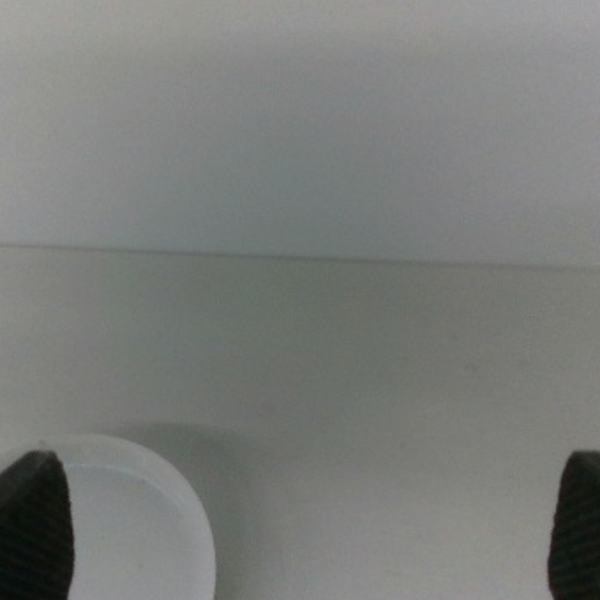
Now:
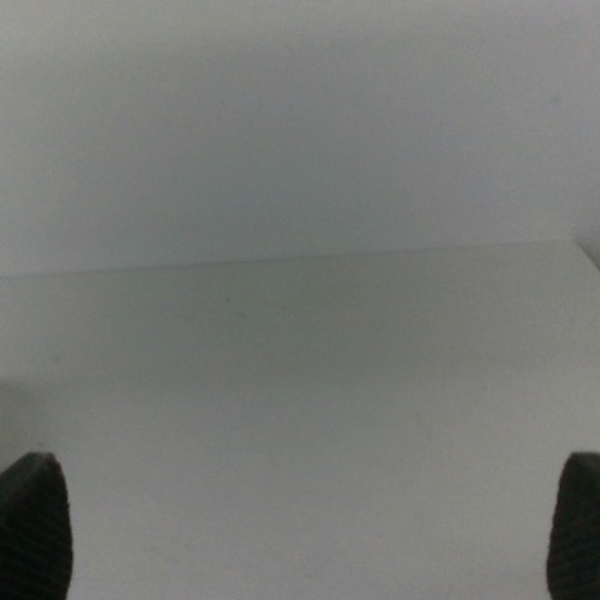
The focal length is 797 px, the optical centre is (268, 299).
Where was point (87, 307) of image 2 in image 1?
[298, 337]
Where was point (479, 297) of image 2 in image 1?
out of view
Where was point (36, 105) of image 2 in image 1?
[249, 111]
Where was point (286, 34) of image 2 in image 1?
[569, 54]
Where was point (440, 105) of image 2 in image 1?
out of view
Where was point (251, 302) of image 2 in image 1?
[479, 357]
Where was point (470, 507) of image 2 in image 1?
out of view
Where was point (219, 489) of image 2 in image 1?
out of view
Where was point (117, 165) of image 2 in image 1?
[335, 175]
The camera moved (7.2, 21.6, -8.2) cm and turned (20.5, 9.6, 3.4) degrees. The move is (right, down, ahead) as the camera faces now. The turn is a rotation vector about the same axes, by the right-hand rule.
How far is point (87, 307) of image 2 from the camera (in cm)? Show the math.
In image 1: (298, 337)
Lens distortion: small
Without the rotation = (298, 337) rotated by (-20.5, -9.6, -3.4) degrees = (171, 645)
Parallax in y = 645 - 307 = 338 px
Pixels from centre = 645 - 299 = 346 px
Depth = (focal length * move down - pixels from centre * move ahead) / parallax = (797 * 21.6 - 346 * (-8.2)) / 338 = (17215.2 - (-2837.2)) / 338 = 20052.4 / 338 = 59.3 cm
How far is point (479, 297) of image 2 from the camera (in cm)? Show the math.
In image 1: out of view, so can't triangulate
Depth by eye ~ 56.1 cm
